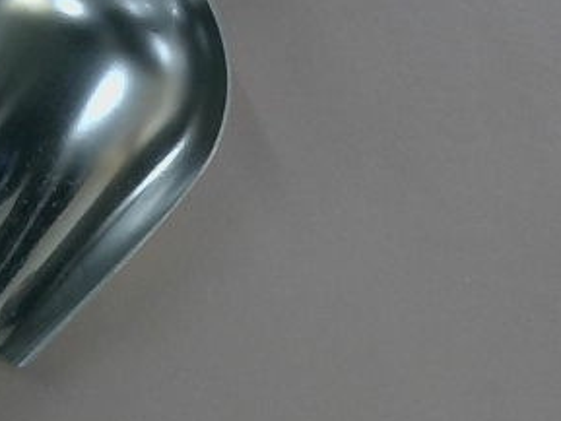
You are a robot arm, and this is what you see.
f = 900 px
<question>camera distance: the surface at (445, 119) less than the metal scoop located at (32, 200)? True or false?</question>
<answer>False.</answer>
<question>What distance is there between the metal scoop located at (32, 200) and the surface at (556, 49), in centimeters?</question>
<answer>It comes to 19.2 centimeters.</answer>
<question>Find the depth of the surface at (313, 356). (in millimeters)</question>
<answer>It's about 319 millimeters away.</answer>
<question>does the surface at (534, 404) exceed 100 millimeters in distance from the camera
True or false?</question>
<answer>True.</answer>
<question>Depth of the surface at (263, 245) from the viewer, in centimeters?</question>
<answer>It's 31.5 centimeters away.</answer>
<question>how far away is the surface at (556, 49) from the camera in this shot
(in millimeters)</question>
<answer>I'd estimate 328 millimeters.</answer>
